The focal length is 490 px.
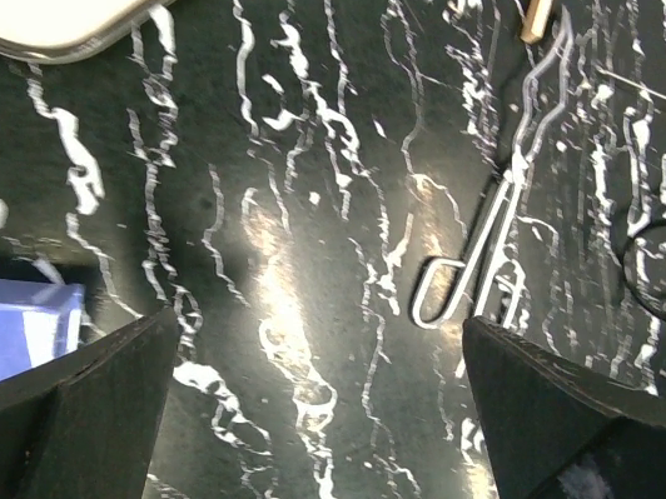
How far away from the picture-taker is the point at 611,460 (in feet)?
0.241

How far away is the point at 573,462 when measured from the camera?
0.084m

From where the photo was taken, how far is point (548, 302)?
14.01 inches

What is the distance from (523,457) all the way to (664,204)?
0.371 m

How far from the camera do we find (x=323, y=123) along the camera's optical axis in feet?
0.941

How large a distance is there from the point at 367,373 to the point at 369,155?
0.136 m

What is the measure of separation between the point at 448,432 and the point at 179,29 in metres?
0.300

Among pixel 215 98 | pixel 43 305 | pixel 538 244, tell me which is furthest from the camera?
pixel 538 244

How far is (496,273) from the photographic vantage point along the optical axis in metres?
0.337

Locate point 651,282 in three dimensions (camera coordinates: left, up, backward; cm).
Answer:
(-25.7, -2.6, -39.1)

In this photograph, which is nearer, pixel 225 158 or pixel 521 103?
pixel 225 158

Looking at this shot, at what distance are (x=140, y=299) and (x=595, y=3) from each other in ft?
1.197

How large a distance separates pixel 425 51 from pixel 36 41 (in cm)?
21.2

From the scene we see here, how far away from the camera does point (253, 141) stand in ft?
0.898

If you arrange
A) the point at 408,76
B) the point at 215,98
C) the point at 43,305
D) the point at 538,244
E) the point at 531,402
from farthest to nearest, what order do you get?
the point at 538,244, the point at 408,76, the point at 215,98, the point at 43,305, the point at 531,402

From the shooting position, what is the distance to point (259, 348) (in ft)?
0.928

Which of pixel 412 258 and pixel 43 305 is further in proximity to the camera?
pixel 412 258

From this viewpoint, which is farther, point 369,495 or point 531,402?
point 369,495

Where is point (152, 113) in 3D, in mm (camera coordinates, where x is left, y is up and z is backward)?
(94, 71, -254)

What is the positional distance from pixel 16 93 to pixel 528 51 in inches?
12.11

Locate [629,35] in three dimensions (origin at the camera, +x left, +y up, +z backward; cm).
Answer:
(-21.9, 15.8, -36.4)

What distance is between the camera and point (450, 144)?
1.041 feet

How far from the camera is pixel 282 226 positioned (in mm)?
283
